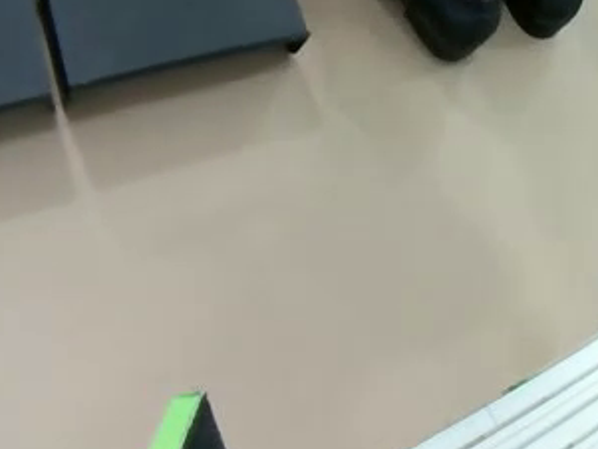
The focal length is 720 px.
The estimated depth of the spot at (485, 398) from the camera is 59.2 cm.
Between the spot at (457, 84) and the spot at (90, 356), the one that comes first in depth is the spot at (90, 356).
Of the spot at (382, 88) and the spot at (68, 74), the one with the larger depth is the spot at (382, 88).
